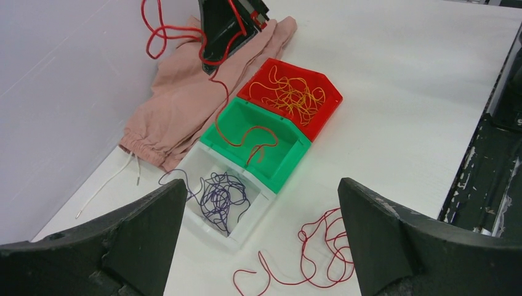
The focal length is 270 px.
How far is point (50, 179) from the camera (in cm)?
61.2
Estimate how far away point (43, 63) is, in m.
0.525
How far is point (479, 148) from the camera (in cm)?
45.1
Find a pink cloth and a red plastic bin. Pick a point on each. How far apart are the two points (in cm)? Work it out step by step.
Pink cloth: pixel (169, 123), depth ≈ 61.7 cm
Red plastic bin: pixel (289, 71), depth ≈ 56.4 cm
Offset in the image plane ≈ 29.2 cm
Depth offset = 61.7 − 56.4 = 5.3 cm
Total distance = √(offset in the image plane² + depth offset²) = √(29.2² + 5.3²) = 29.7 cm
